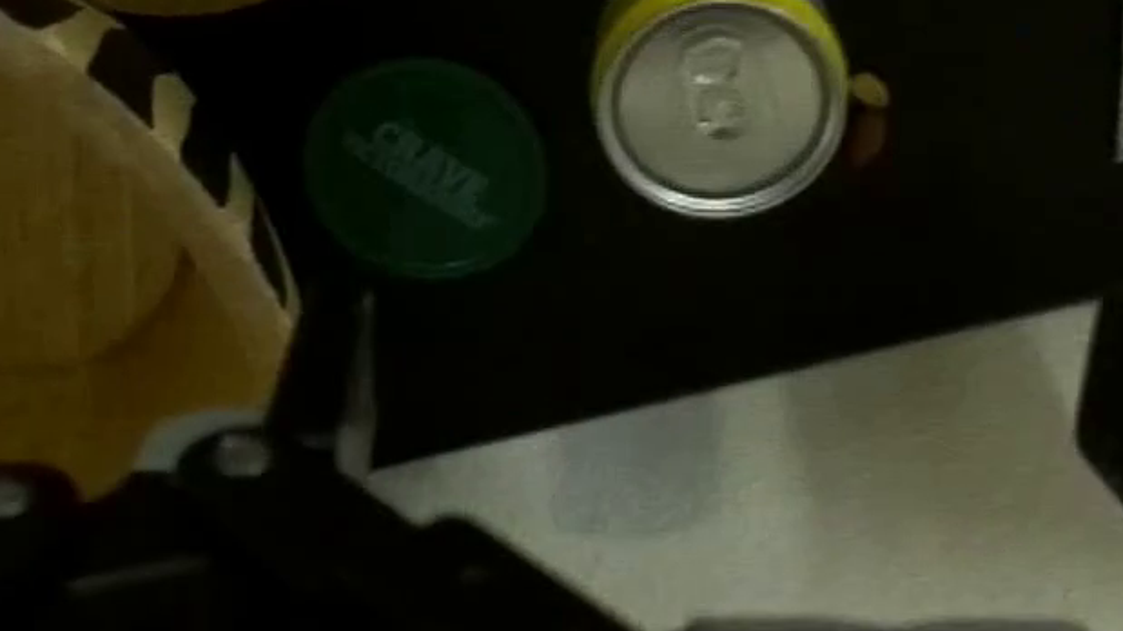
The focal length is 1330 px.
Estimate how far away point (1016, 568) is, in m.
0.398
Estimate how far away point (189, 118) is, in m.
0.334
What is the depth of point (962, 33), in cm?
43.0
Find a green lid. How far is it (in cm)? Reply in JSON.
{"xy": [419, 153], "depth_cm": 46.7}
